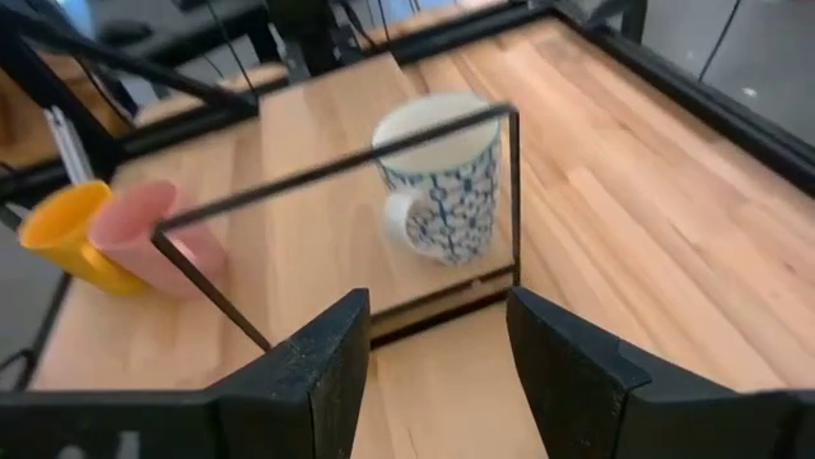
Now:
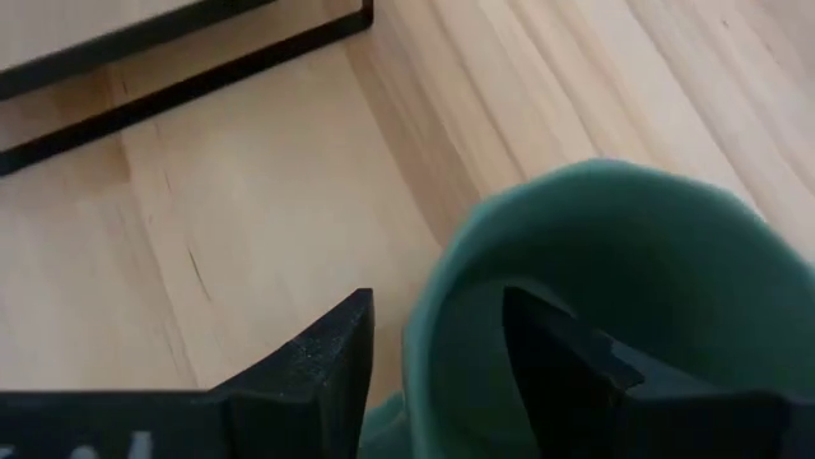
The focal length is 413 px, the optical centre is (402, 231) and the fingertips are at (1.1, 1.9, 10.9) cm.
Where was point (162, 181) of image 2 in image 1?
[395, 380]
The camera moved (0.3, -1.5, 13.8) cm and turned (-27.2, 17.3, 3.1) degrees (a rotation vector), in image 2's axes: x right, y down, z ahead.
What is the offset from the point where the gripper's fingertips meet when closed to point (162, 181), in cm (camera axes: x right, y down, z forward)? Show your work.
Match in image 1: (395, 380)
Lens distortion: small
With the camera's turn undone = (395, 380) rotated by (27.2, -17.3, -3.1) degrees = (270, 182)
Shift in x = 270 - 162 = 108 px
Pixels from centre = 270 - 402 = -132 px
Depth = (focal length × move right - pixels from centre × move ahead) / shift = (413 × 0.3 - (-132) × 13.8) / 108 = (123.9 - (-1821.6)) / 108 = 1945.5 / 108 = 18.0 cm
Right of the camera = (x - centre x) × depth / focal length = (162 - 402) × 18.0 / 413 = -10.5 cm
Down from the camera = (y - centre y) × depth / focal length = (181 - 231) × 18.0 / 413 = -2.2 cm
From the fingertips = (right, down, depth) - fingertips = (-10.5, -2.2, 18.0) - (1.1, 1.9, 10.9) = (-11.6, -4.1, 7.1) cm
Would closing now pinch that exact spot? no
